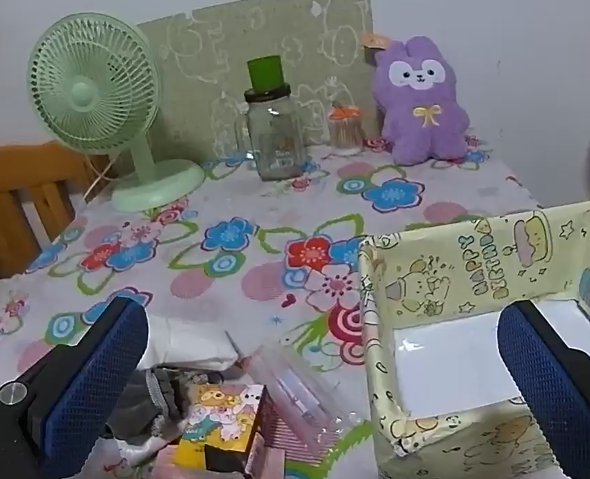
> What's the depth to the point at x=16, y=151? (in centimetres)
77.7 cm
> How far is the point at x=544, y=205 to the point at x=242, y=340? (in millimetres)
734 mm
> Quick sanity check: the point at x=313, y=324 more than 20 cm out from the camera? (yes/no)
Yes
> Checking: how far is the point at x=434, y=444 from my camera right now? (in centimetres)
16.2 cm
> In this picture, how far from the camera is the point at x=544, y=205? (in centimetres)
79.6 cm
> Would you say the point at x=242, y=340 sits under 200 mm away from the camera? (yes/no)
No
